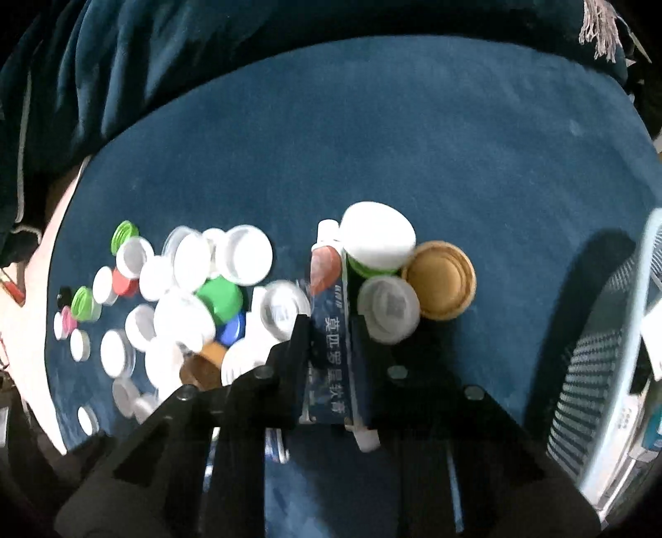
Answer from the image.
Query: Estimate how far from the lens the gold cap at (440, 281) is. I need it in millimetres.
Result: It's about 127 millimetres away.
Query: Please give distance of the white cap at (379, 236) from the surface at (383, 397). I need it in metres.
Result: About 0.08 metres, straight-line.
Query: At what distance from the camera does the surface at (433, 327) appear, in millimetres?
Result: 129 millimetres.
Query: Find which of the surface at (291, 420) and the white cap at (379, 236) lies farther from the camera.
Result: That's the white cap at (379, 236).
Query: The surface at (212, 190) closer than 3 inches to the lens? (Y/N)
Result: N.
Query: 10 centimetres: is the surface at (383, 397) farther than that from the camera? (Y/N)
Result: N.
